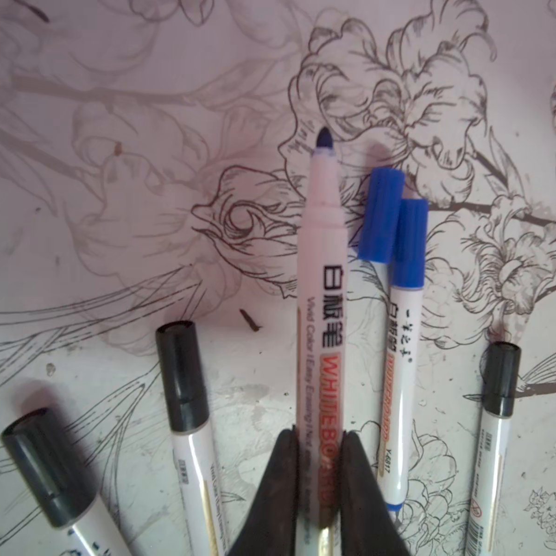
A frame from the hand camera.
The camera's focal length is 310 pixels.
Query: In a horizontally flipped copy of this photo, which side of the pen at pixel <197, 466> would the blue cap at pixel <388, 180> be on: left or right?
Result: left
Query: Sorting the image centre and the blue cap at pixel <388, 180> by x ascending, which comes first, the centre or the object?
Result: the centre
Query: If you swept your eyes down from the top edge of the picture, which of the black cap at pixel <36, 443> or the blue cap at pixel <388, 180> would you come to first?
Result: the blue cap
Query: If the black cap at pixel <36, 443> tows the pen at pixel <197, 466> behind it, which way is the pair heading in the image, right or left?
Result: left
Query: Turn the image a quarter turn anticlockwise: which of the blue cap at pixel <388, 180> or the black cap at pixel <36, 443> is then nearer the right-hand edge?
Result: the black cap
